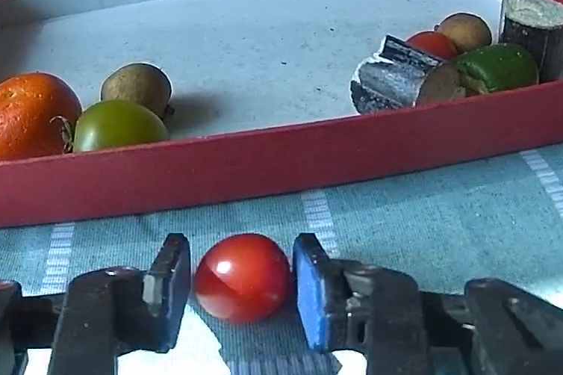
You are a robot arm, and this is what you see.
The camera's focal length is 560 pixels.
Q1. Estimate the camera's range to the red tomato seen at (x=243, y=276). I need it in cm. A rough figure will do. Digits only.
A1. 14

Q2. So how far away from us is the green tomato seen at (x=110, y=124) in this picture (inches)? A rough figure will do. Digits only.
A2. 7

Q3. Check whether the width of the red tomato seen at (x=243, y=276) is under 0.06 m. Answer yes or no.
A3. Yes

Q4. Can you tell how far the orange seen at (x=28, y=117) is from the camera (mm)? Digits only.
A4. 196

